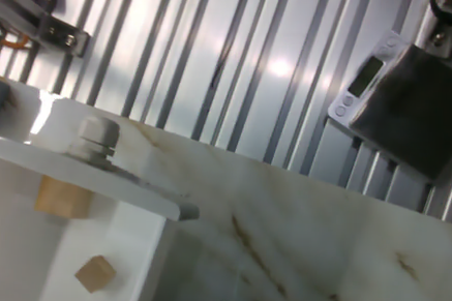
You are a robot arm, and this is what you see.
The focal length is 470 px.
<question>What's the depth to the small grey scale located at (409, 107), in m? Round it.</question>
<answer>Close to 0.46 m.</answer>
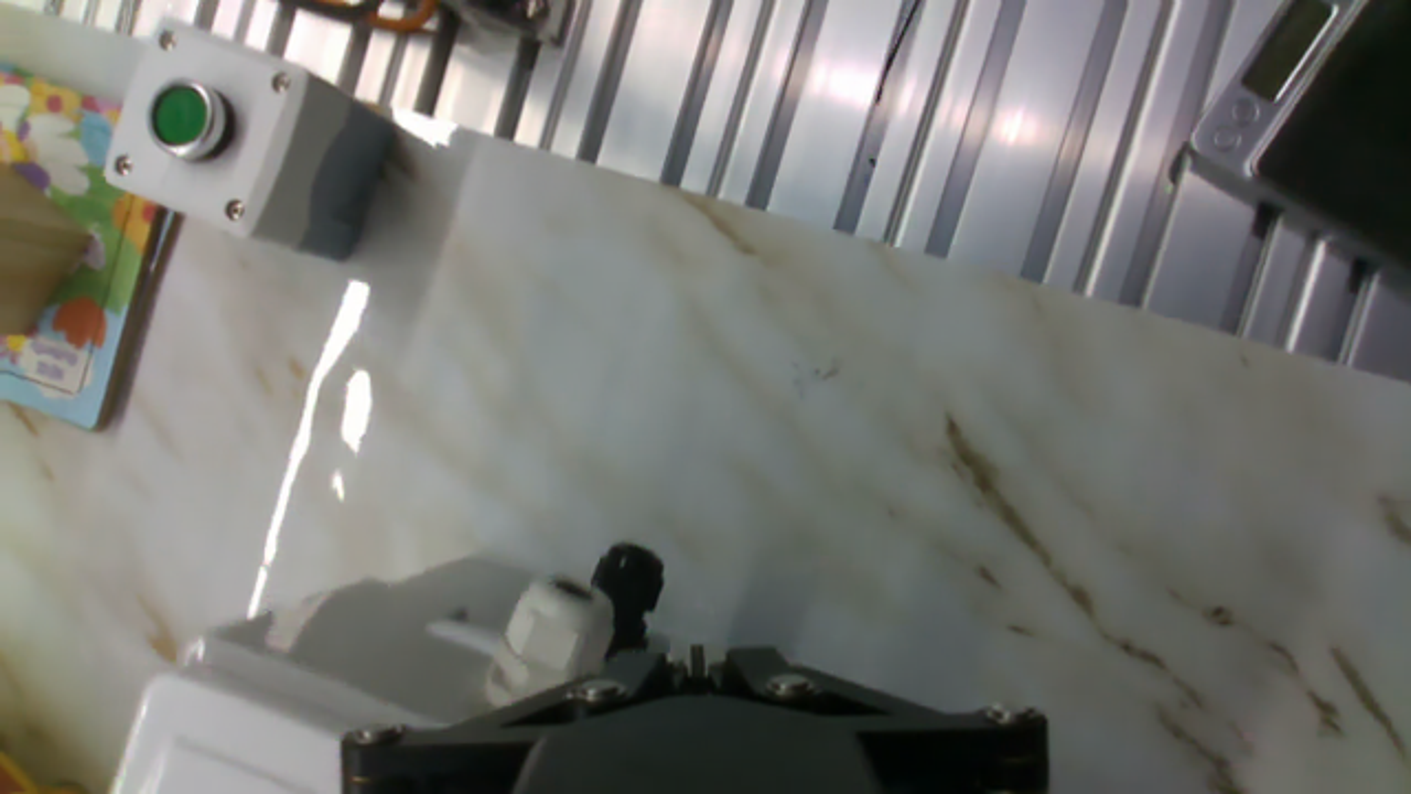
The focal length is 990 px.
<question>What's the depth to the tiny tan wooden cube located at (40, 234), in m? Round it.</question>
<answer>Close to 0.45 m.</answer>
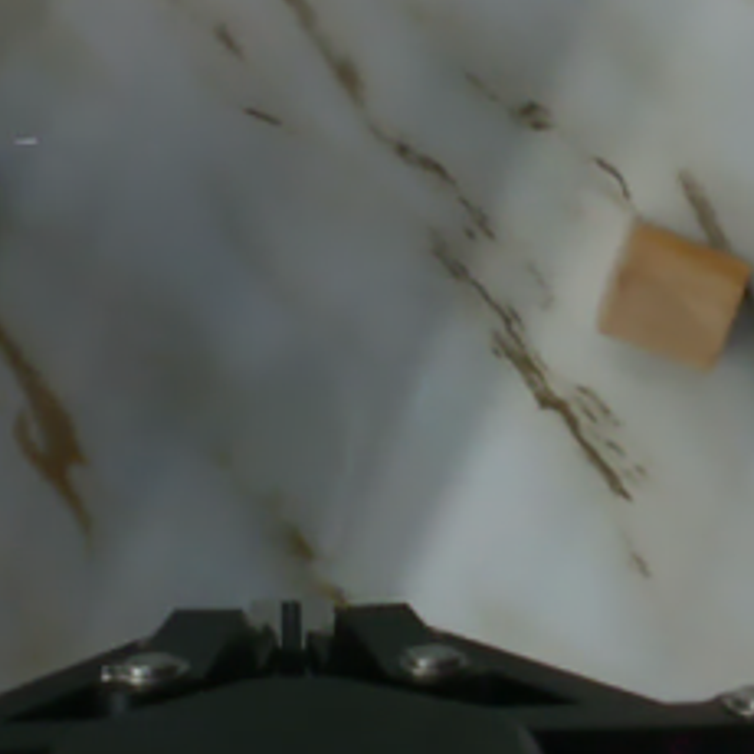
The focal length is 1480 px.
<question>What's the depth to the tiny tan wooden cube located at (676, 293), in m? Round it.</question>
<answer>Close to 0.38 m.</answer>
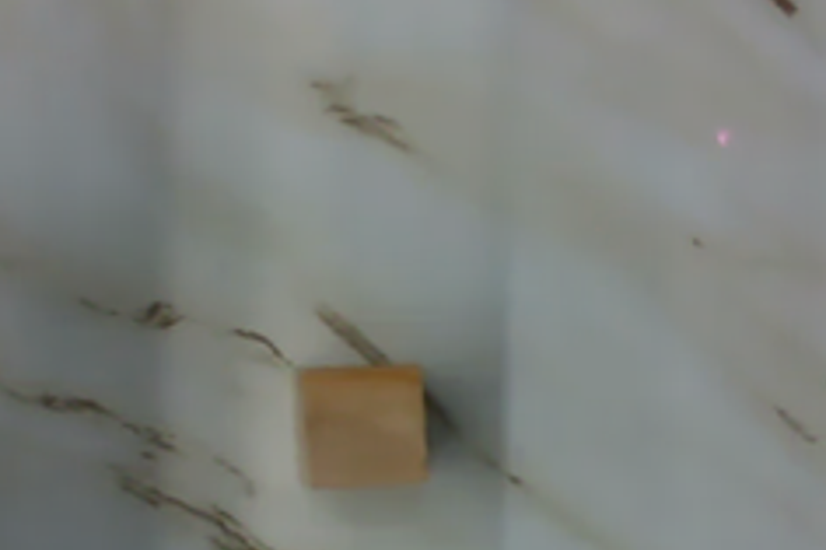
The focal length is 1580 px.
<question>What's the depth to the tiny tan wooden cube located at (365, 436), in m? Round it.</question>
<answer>Close to 0.40 m.</answer>
